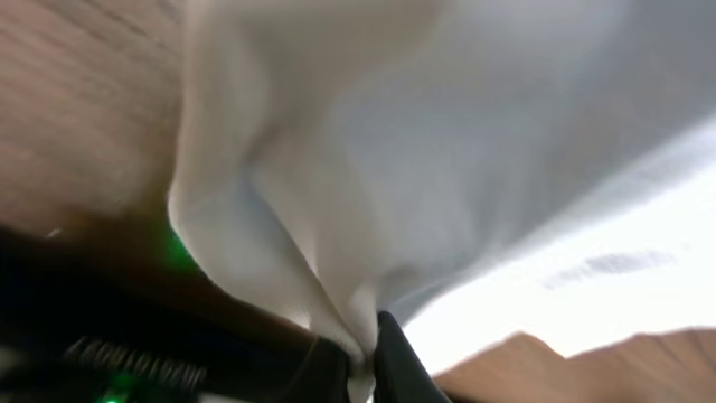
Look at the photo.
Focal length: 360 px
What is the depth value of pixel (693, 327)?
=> Roughly 134mm from the viewpoint.
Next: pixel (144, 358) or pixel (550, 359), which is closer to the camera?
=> Pixel (144, 358) is closer to the camera.
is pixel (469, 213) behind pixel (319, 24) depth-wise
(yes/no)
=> Yes.
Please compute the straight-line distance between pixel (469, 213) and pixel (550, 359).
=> That's roughly 112mm.
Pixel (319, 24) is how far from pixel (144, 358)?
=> Roughly 126mm.
